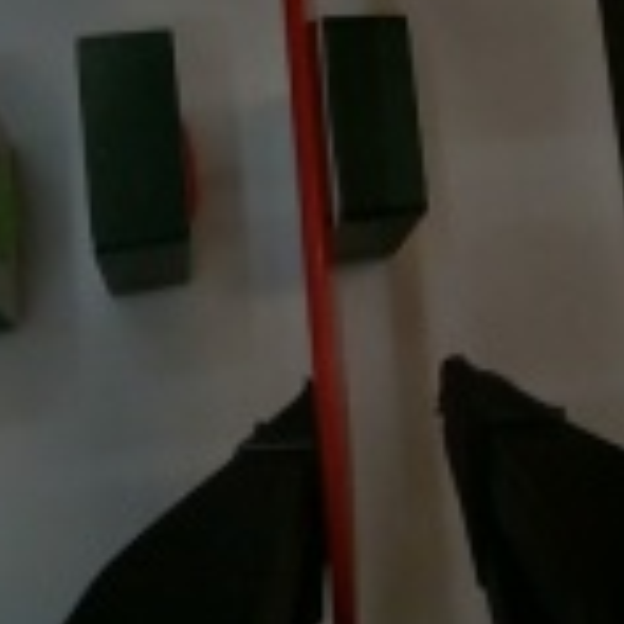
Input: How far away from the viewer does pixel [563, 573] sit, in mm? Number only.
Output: 85
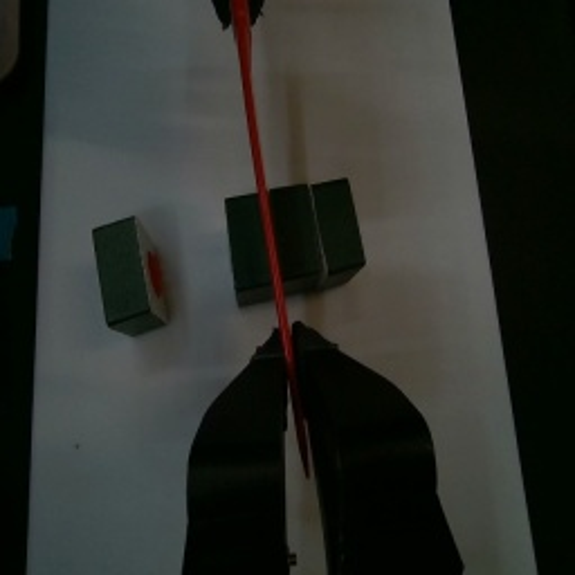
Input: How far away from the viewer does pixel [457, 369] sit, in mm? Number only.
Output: 194
